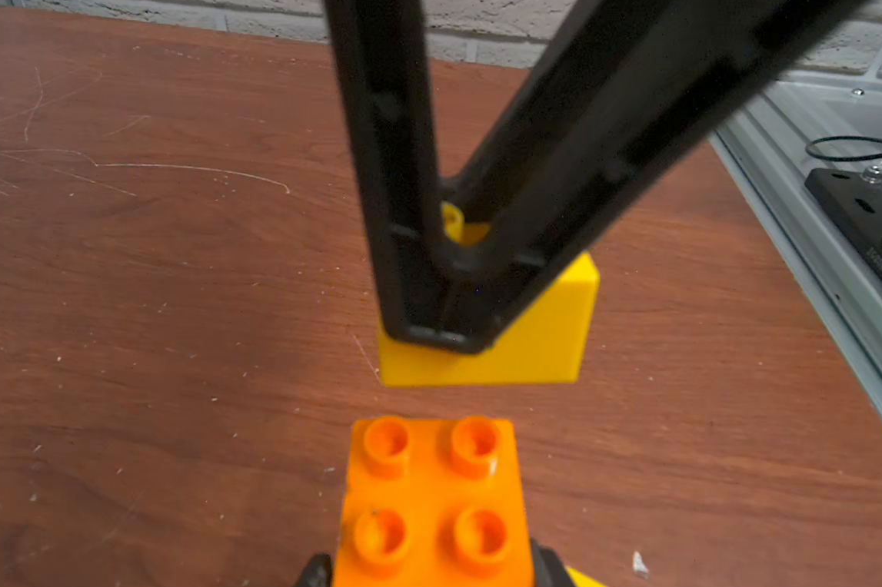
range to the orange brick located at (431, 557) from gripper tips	7 mm.
